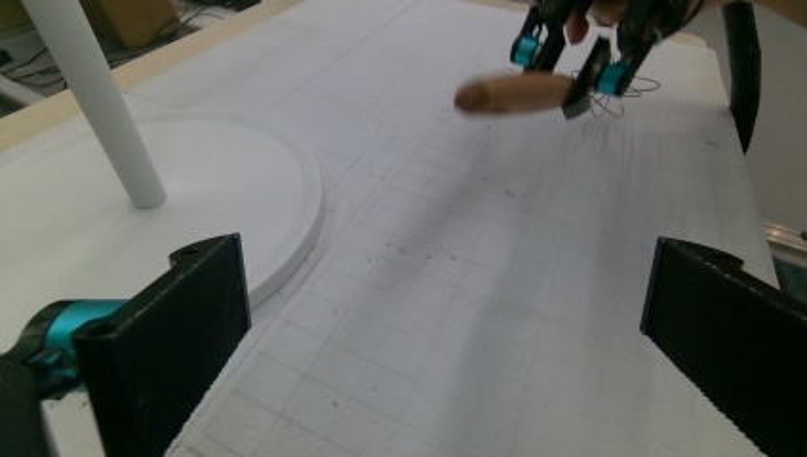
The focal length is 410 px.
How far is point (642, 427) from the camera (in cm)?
17.9
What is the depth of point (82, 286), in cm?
20.3
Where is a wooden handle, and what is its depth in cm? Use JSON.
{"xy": [533, 90], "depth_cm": 20.8}
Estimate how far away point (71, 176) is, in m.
0.262
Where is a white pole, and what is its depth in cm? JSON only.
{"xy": [84, 61], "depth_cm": 18.6}
